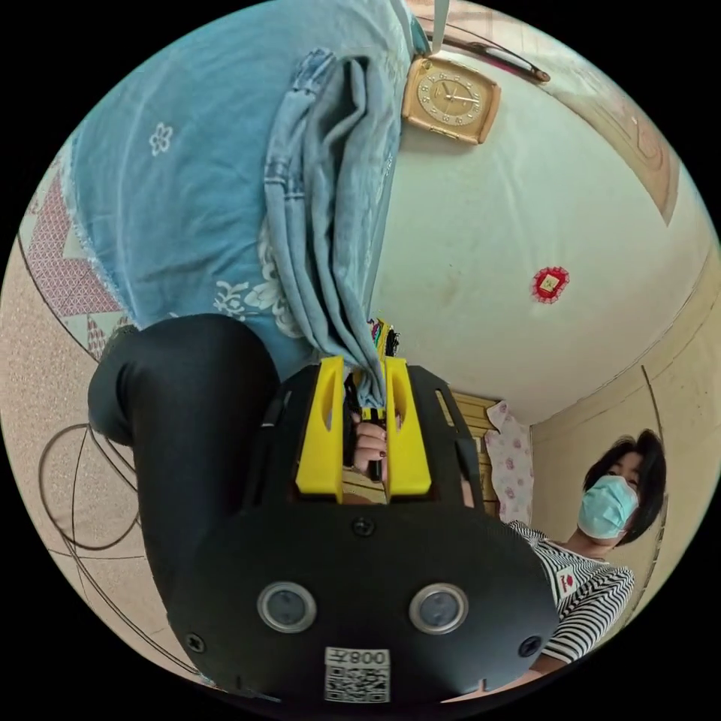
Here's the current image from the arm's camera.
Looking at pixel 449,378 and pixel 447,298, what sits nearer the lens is pixel 447,298.
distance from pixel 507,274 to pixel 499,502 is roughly 2.6 meters
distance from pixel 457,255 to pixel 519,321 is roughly 0.9 meters
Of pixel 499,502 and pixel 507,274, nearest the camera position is pixel 507,274.
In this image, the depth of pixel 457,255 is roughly 1.4 meters.
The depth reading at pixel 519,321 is 1.7 meters.
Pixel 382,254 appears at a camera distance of 1.6 meters.
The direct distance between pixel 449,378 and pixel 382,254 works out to 1.8 meters.
